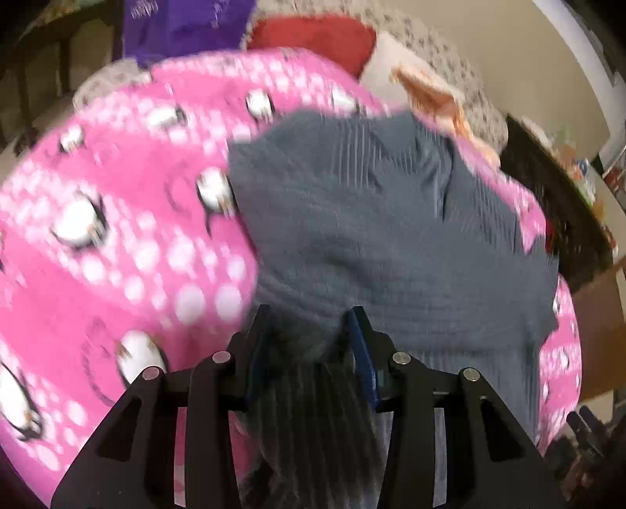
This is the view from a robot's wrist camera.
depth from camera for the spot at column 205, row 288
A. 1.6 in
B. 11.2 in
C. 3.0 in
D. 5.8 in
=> D. 5.8 in
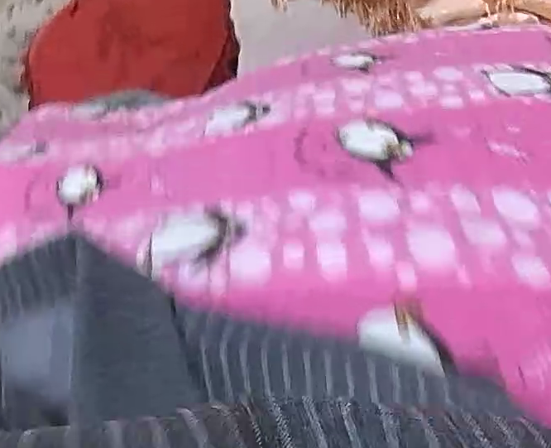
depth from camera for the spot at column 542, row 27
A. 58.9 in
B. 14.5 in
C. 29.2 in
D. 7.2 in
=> B. 14.5 in
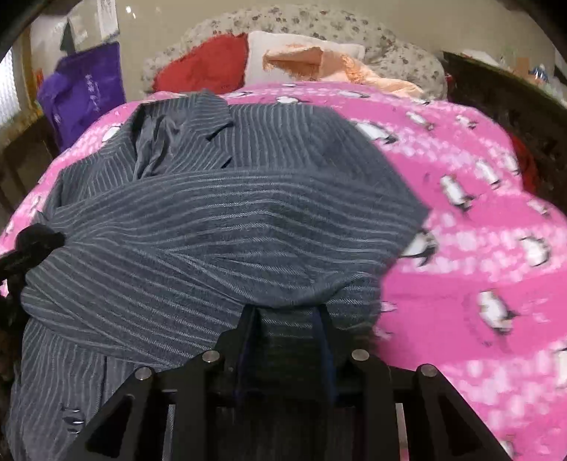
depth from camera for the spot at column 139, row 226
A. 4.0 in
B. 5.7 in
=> B. 5.7 in
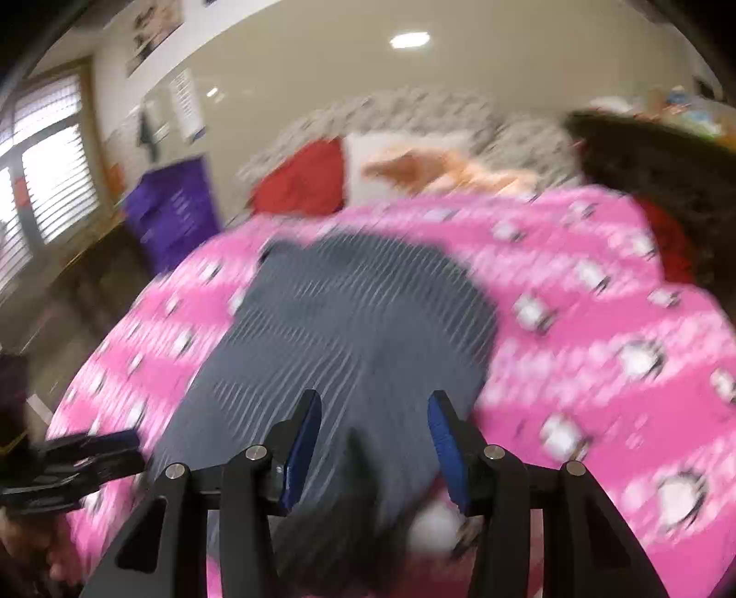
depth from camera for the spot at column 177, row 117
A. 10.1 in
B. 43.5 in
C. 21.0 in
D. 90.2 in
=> B. 43.5 in
